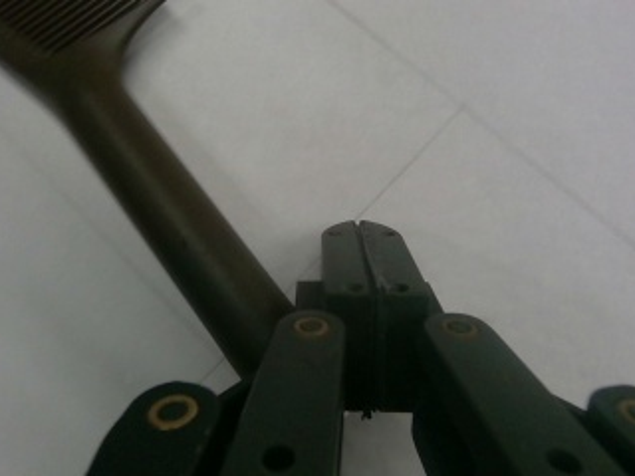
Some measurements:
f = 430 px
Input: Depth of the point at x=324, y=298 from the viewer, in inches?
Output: Roughly 2.9 in
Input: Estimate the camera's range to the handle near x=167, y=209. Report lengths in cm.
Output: Roughly 9.2 cm
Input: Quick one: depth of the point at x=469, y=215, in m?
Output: Roughly 0.112 m
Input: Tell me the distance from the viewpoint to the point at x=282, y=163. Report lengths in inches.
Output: Roughly 4.6 in
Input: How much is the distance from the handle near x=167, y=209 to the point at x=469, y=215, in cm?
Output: Roughly 7.4 cm
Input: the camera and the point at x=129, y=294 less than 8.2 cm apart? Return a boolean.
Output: False
